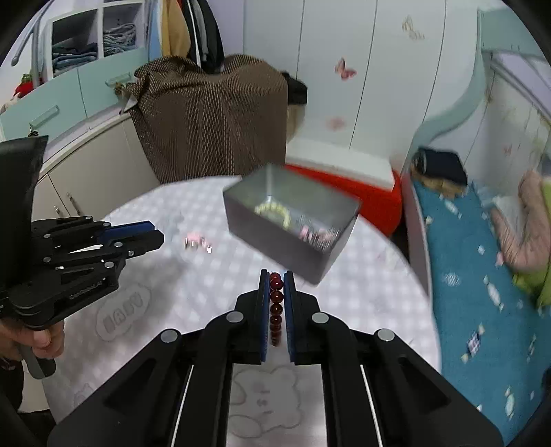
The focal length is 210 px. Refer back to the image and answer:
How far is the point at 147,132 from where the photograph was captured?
2.396ft

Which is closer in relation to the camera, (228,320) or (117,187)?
(228,320)

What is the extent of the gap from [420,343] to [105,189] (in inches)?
40.30

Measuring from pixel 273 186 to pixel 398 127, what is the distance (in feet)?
3.74

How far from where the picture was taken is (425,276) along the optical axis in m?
0.60

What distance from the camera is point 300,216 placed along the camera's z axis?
1.030ft

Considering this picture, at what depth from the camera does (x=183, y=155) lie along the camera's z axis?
73.7cm

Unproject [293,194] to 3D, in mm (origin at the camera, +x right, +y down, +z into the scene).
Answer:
(26, -43, 303)

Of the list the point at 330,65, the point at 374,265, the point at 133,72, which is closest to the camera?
the point at 374,265

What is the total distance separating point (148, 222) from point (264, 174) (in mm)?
175

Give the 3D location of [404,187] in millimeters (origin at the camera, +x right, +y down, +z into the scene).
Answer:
(766, -214, 1078)

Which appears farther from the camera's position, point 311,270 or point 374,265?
point 374,265

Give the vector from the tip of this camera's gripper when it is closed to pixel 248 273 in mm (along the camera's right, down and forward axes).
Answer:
(-32, 23, 120)

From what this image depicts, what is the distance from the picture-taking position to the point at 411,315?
20.4 centimetres

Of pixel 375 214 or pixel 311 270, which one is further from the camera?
pixel 375 214

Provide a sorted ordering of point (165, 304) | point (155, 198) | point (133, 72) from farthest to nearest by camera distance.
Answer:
1. point (133, 72)
2. point (155, 198)
3. point (165, 304)

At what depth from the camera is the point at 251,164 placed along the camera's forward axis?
798 millimetres

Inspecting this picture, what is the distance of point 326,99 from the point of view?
1.08 m

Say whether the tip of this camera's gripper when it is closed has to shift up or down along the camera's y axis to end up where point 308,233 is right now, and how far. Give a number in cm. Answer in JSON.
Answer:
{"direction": "up", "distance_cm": 2.3}

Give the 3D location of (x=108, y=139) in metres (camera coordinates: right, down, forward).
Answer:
(-0.652, -0.332, 0.595)

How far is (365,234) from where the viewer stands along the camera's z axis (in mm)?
296

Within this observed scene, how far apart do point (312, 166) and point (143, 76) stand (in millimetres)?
939

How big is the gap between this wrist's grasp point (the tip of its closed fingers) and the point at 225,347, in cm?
7.4

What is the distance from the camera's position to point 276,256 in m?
0.25

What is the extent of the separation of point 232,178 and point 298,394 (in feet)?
1.16

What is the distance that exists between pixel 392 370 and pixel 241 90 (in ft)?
2.48

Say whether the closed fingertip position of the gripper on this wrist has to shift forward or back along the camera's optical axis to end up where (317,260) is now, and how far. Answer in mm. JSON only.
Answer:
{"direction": "forward", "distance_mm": 75}
